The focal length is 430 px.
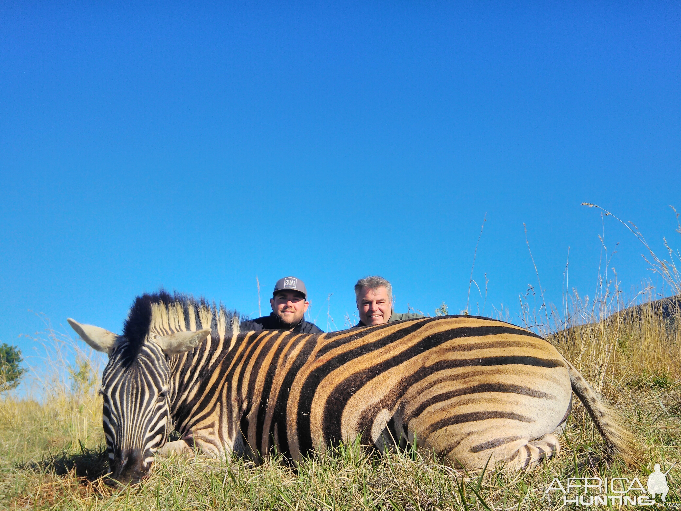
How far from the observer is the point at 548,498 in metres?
2.37

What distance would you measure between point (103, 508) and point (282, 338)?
1.83 m

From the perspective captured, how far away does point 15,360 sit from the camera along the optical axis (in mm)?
15906

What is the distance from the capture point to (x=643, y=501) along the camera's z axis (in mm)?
2375

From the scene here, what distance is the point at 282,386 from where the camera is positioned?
360 cm

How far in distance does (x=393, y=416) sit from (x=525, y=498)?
1.07m

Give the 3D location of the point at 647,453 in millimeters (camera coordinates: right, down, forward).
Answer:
(2281, 1470, 3166)

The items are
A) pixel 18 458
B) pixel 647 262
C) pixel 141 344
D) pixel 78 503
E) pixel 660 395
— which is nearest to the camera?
pixel 78 503

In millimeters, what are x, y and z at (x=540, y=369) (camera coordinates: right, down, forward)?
(1462, 833, 3104)

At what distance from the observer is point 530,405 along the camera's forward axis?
299cm

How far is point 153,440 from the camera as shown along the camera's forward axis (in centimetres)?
323

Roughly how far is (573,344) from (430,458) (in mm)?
4409

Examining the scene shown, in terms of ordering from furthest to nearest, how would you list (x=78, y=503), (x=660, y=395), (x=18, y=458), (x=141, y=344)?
(x=660, y=395)
(x=18, y=458)
(x=141, y=344)
(x=78, y=503)

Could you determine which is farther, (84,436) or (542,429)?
(84,436)

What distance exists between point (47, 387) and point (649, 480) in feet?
29.7

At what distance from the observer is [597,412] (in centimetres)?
321

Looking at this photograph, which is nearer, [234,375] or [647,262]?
[234,375]

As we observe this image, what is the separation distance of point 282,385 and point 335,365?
497mm

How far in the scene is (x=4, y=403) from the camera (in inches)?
303

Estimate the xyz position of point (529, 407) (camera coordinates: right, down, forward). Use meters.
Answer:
(1.32, 1.07, 2.98)

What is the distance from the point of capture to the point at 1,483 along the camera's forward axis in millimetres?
3348

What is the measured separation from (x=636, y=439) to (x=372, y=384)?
7.15 feet

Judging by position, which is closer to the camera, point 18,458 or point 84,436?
point 18,458
